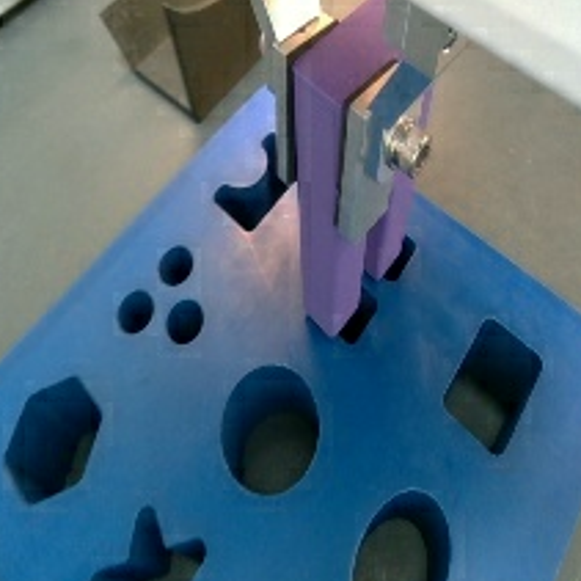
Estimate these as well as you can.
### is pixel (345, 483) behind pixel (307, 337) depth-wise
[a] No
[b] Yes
a

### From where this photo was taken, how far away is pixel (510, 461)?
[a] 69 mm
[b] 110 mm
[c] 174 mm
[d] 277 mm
c

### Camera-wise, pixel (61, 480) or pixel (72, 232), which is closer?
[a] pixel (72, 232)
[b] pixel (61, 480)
b

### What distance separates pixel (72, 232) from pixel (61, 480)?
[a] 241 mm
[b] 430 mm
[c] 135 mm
c

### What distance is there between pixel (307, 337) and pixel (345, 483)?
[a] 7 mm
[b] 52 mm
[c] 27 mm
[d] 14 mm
b

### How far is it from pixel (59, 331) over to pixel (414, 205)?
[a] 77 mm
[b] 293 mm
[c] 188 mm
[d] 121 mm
c

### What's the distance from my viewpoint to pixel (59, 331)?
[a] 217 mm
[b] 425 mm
a

